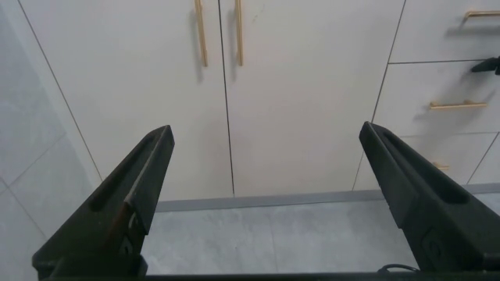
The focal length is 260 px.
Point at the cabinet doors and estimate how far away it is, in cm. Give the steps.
Location: (219, 94)
Opposite edges: (67, 103), (224, 91)
Size in the image = √((224 - 67)² + (103 - 91)²) = 157 px
Real size ≈ 38.9 cm
Depth = focal length · real size / size in the image = 260 · 38.9 / 157 = 64.4 cm
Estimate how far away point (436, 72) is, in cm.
66.1
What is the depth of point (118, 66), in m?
0.582
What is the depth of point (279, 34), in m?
0.572
